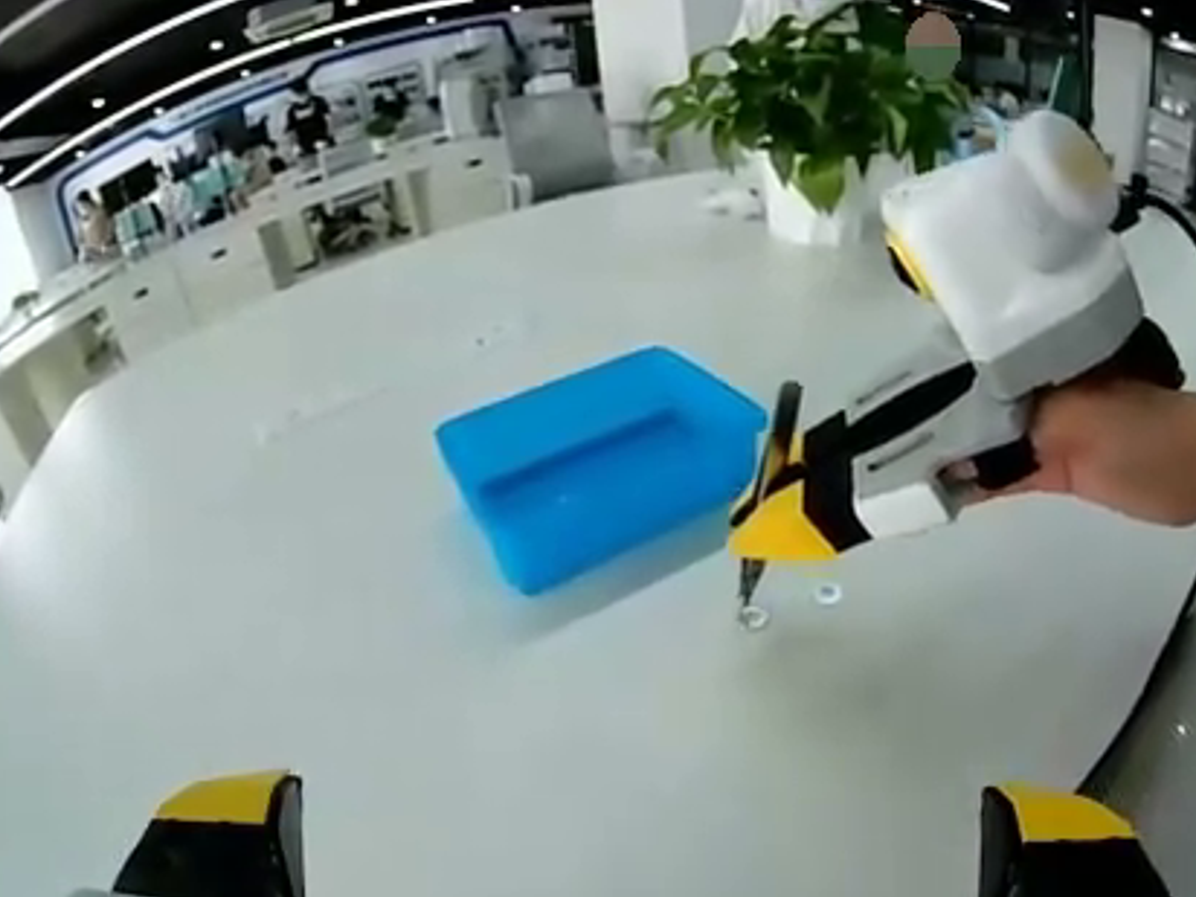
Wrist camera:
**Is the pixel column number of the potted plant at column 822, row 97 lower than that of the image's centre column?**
No

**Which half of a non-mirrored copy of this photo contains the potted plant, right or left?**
Right

